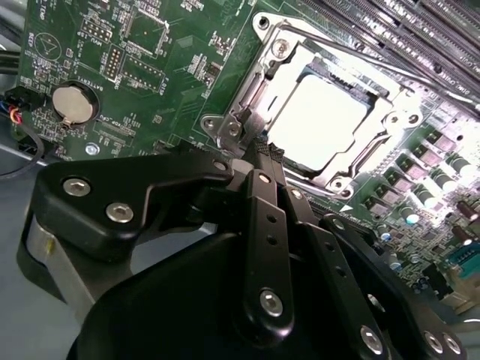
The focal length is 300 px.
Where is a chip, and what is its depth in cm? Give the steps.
Position in the image: (319, 124)
Endpoints: (296, 161), (338, 89)
Apparent size = sqrt((338 - 296)^2 + (161 - 89)^2) = 83 px
Actual size ≈ 4.3 cm
Depth = focal length * actual size / apparent size = 300 * 4.3 / 83 = 15.5 cm
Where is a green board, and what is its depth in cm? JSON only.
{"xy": [151, 45], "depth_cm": 14.0}
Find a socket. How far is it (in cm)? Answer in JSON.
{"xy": [330, 112], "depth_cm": 14.9}
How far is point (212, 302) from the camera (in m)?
0.066
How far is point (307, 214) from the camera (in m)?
0.114
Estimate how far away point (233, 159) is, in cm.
13.3
